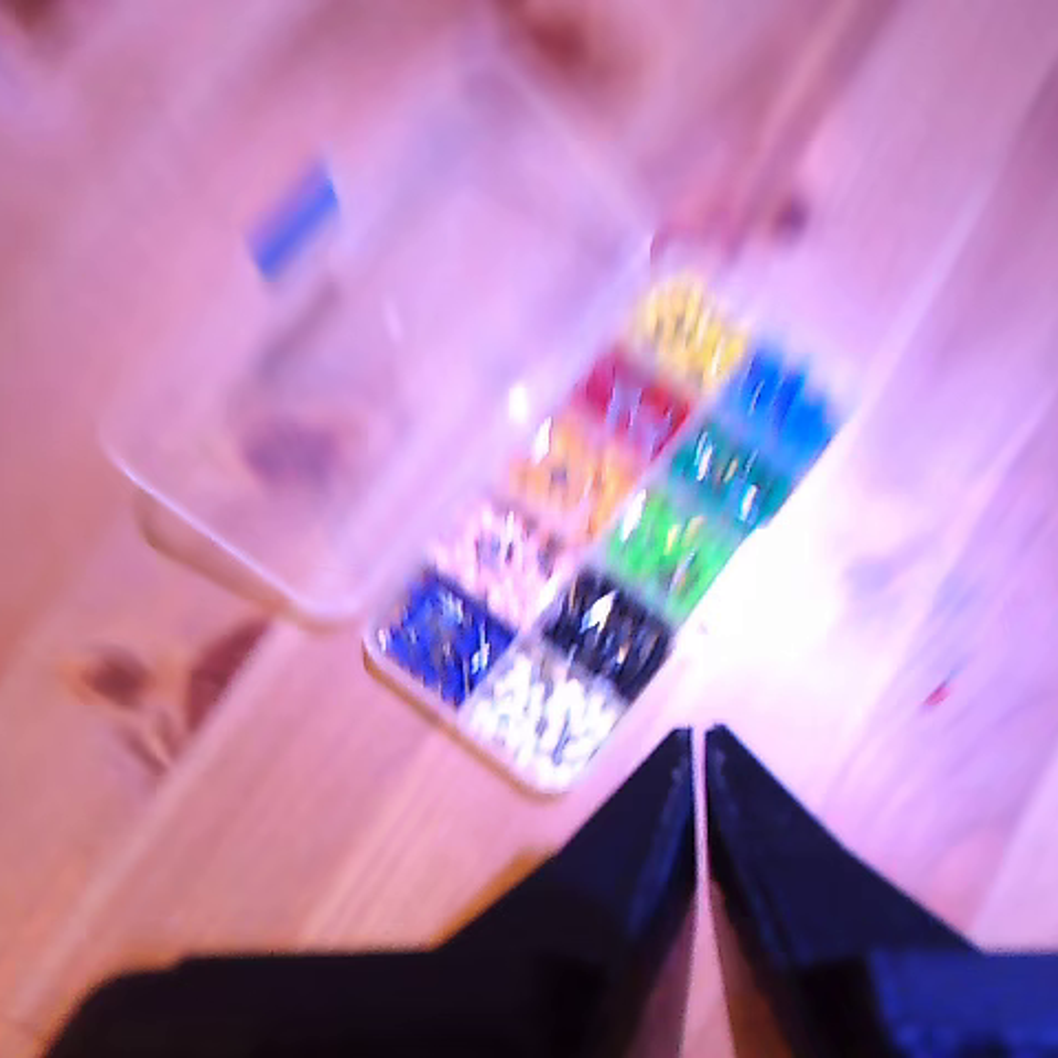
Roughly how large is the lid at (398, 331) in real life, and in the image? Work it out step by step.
Actual size ~ 16.6 cm
Endpoints: (215, 544), (569, 133)
Size in pixels = sqrt((569 - 215)**2 + (544 - 133)**2) = 542 px
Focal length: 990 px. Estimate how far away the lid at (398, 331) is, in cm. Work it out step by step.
Distance = focal length * actual size / size in pixels = 990 * 16.6 / 542 = 30.3 cm
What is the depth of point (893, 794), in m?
0.277
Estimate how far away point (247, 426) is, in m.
0.285
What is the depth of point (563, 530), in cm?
27.6
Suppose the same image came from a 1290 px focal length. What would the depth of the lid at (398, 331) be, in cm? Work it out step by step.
Distance = focal length * actual size / size in pixels = 1290 * 16.6 / 542 = 39.5 cm
